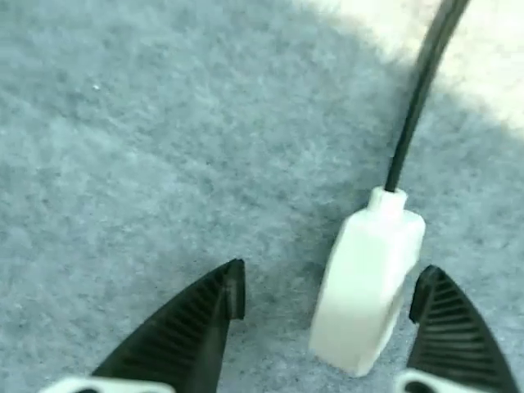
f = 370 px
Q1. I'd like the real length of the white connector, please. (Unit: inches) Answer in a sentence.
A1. Measured end to end, the white connector is approximately 2.4 in.

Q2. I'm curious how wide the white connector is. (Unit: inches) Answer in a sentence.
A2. The width across the white connector works out to 0.9 in.

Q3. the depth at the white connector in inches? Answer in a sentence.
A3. The estimated depth of the white connector from the camera is 4.5 in.

